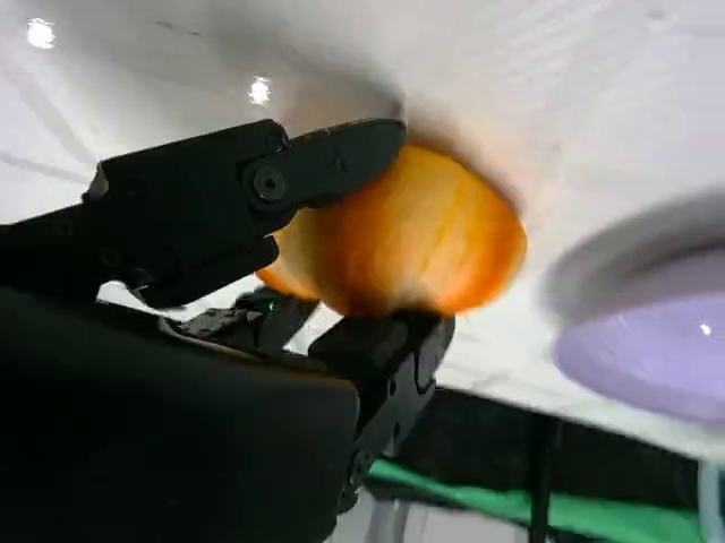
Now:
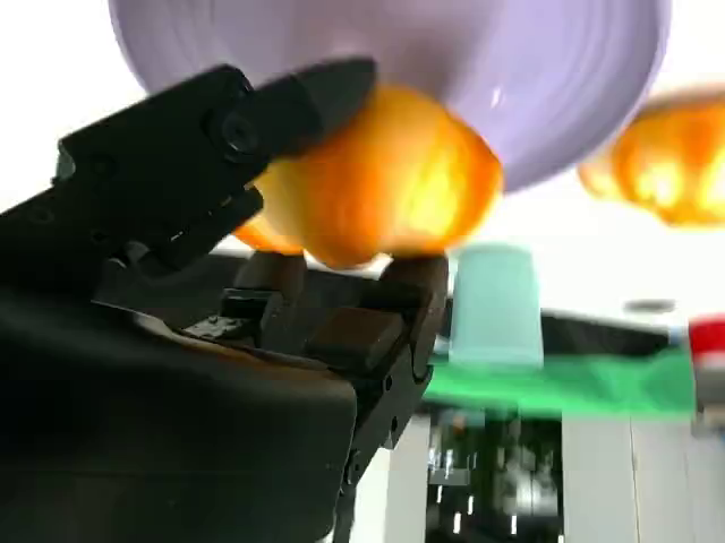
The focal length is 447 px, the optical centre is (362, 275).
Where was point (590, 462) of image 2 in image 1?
out of view
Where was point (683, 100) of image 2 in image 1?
out of view
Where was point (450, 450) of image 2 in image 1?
out of view
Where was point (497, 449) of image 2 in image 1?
out of view
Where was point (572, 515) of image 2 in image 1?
out of view
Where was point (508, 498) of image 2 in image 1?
out of view
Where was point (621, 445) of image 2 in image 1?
out of view
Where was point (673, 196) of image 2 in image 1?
out of view
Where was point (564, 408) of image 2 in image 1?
out of view
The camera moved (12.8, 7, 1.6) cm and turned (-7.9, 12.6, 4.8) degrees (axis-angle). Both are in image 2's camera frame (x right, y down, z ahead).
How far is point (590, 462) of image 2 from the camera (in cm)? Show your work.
Match in image 1: out of view, so can't triangulate
Estimated depth ≈ 204.0 cm
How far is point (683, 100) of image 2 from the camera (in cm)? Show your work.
Match in image 1: out of view, so can't triangulate
Estimated depth ≈ 18.9 cm
